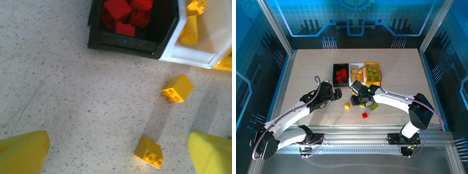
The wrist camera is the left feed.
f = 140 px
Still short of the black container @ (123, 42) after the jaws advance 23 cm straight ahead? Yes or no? No
